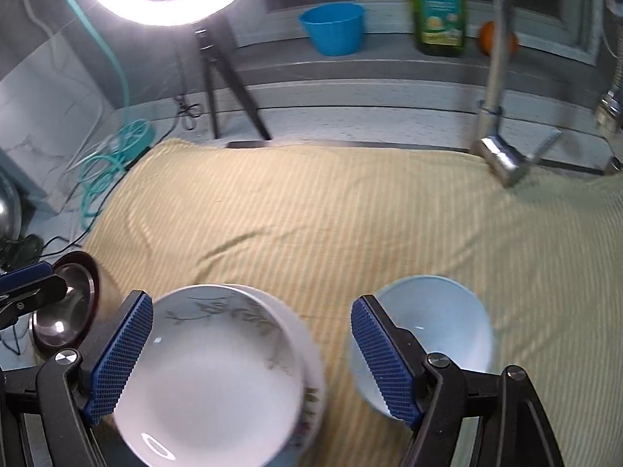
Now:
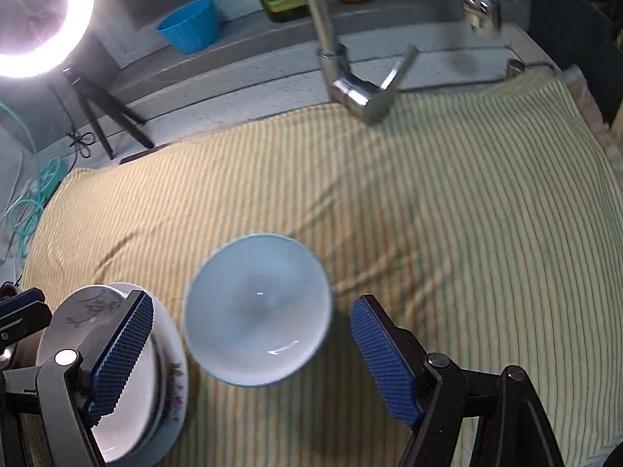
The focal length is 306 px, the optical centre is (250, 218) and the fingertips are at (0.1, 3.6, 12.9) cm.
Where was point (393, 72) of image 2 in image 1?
[539, 147]
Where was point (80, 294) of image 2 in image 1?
[197, 291]
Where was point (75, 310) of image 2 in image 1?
[182, 306]
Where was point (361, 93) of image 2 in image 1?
[508, 157]
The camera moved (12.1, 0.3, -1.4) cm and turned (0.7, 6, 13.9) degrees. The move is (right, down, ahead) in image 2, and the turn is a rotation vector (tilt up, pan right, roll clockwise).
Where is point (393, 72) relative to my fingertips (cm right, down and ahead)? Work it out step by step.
In image 1: (539, 147)
Lens distortion: too large to triangulate
Estimated depth ≈ 26.1 cm
Right of the camera ≈ 14.5 cm
Down from the camera ≈ -14.9 cm
From the fingertips = (right, down, depth) - fingertips = (14.5, -14.9, 26.1) - (0.1, 3.6, 12.9) = (14.4, -18.5, 13.2) cm
Would closing now pinch that exact spot? no
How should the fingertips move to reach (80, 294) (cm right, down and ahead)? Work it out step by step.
In image 1: (197, 291)
Lens distortion: too large to triangulate
Estimated depth ≈ 27.9 cm
Right of the camera ≈ -17.9 cm
Down from the camera ≈ 8.1 cm
From the fingertips = (right, down, depth) - fingertips = (-17.9, 8.1, 27.9) - (0.1, 3.6, 12.9) = (-18.0, 4.5, 15.0) cm
Would closing now pinch that exact spot? no
